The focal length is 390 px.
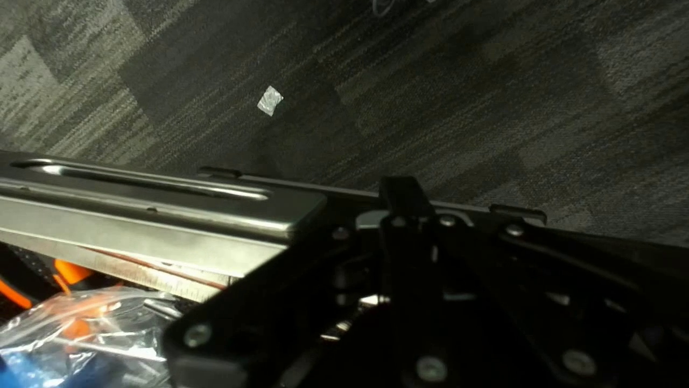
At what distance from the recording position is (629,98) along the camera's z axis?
0.804 meters

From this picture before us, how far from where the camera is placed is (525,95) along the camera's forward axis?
0.848 meters

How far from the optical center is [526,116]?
0.856m

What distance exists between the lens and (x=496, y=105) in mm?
865

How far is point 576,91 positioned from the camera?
32.44 inches

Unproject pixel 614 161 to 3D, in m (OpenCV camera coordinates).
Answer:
(0.567, -0.072, 0.836)

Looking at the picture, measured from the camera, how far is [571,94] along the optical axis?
827mm

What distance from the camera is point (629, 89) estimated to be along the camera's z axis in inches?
31.51

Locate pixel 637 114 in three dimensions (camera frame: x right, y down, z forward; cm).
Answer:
(59.3, -16.5, 80.7)

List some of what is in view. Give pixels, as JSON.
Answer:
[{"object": "plastic bag", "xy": [81, 334]}]

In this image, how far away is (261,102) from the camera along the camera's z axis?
3.259 ft
